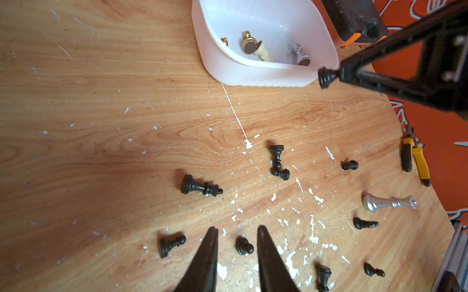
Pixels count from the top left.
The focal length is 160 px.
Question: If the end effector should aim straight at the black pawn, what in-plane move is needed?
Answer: right: 9mm, down: 87mm

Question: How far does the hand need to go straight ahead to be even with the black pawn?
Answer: 47mm

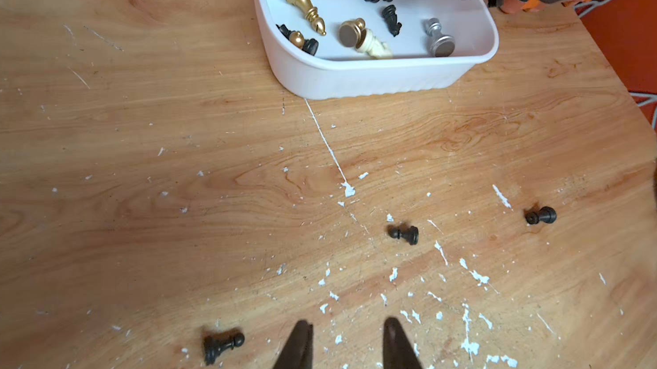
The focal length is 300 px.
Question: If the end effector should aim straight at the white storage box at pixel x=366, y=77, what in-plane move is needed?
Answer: right: 18mm, up: 35mm

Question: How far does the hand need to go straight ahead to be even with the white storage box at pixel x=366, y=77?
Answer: 197mm

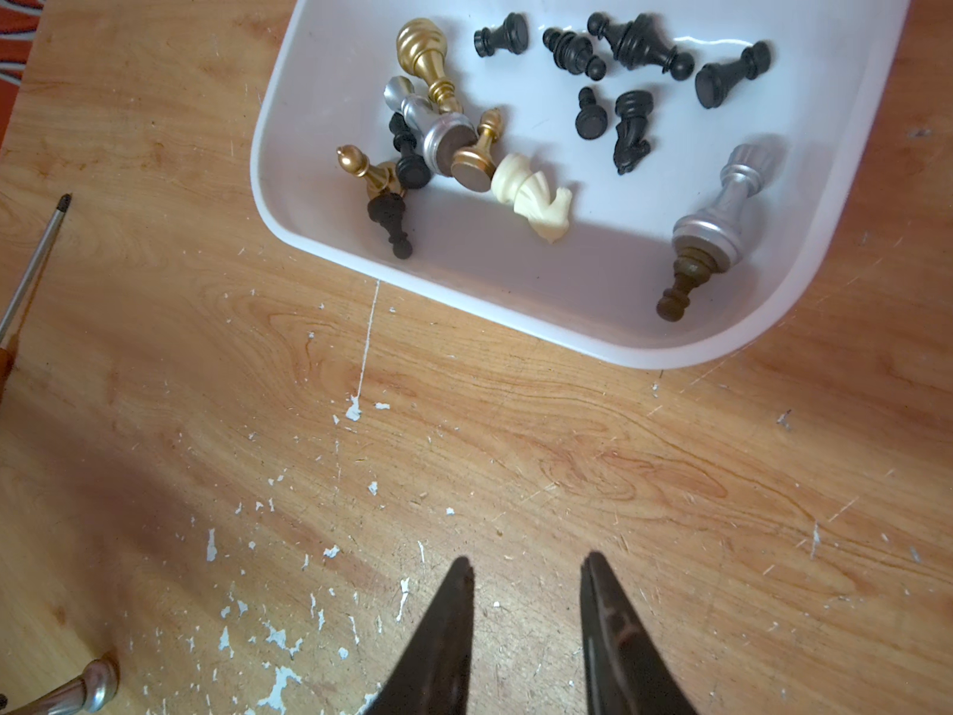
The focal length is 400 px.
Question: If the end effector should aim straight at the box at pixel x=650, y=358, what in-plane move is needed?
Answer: right: 36mm, up: 30mm

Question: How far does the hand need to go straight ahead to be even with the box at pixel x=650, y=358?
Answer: 47mm

